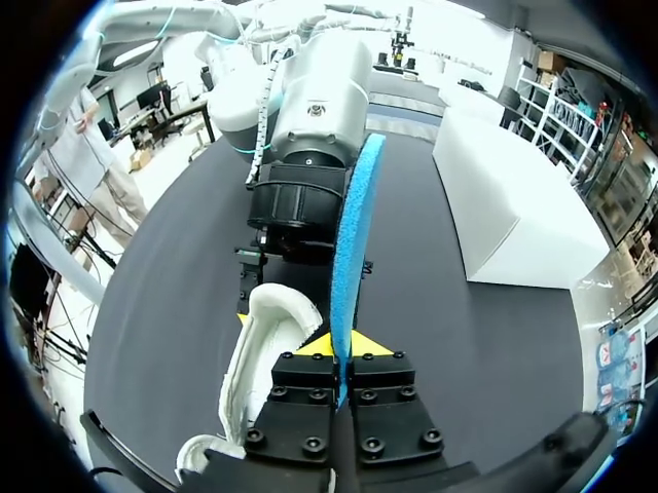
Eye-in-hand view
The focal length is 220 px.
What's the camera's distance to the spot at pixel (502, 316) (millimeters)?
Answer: ~248 mm
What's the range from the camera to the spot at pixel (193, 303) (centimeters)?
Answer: ~24.7 cm
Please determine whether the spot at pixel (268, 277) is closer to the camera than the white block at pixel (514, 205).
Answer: No
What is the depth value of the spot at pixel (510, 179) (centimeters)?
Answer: ~20.3 cm
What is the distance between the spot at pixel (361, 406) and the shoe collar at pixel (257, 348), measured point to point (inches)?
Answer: ~5.8 in
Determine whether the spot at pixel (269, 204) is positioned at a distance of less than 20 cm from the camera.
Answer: Yes
